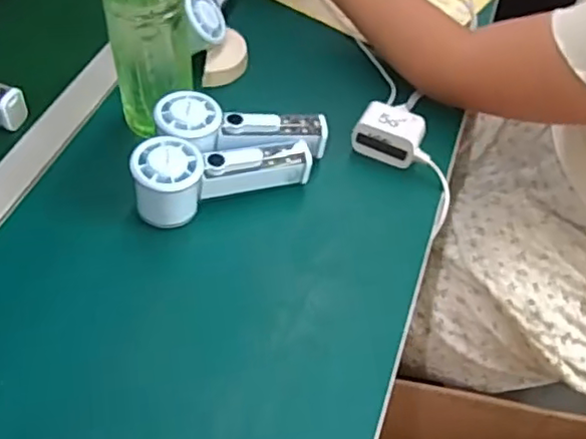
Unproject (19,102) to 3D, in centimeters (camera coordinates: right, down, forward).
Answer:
(-26.0, -11.1, 59.5)

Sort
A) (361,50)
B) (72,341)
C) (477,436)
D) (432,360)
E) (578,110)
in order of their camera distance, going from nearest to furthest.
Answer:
(72,341) < (578,110) < (361,50) < (432,360) < (477,436)

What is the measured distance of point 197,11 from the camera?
62.3cm

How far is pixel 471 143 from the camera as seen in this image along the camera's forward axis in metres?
0.852

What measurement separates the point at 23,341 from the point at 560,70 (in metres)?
0.485

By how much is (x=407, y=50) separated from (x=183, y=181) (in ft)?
0.889

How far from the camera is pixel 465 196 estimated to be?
0.755m

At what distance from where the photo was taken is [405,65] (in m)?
0.634

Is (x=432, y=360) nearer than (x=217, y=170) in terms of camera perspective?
No

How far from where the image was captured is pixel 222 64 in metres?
0.644

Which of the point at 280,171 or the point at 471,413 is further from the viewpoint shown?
the point at 471,413

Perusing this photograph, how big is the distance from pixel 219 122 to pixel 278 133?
2.11 inches

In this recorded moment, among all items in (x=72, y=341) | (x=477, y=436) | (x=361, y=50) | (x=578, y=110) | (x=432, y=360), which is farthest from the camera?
(x=477, y=436)

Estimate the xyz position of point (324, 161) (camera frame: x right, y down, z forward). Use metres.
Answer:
(0.030, -0.055, 0.601)

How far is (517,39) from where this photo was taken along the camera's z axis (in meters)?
0.547

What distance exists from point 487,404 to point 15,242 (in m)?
0.599

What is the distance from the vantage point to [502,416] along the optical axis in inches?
32.11

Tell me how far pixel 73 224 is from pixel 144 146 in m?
0.095

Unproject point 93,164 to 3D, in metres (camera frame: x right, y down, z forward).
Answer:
(-0.183, -0.050, 0.576)

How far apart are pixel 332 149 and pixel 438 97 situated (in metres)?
0.126

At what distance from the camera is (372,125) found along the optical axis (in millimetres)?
577

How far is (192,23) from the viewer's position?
0.612 metres
